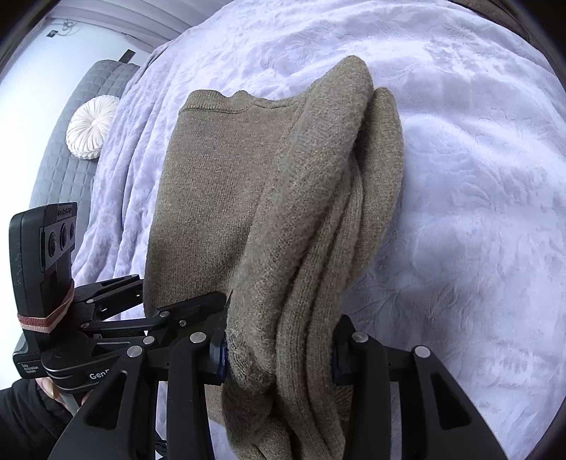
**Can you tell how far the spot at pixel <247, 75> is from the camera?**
0.298 m

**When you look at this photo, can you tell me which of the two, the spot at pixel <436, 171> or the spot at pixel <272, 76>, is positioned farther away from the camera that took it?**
The spot at pixel <272, 76>

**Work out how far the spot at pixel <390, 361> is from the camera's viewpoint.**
0.064 m

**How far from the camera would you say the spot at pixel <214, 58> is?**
0.403 m

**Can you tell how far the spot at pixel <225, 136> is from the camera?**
0.169 m

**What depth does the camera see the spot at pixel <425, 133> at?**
0.132 m

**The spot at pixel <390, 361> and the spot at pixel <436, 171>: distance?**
0.143 m

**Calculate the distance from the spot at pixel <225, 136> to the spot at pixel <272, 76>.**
0.185 m

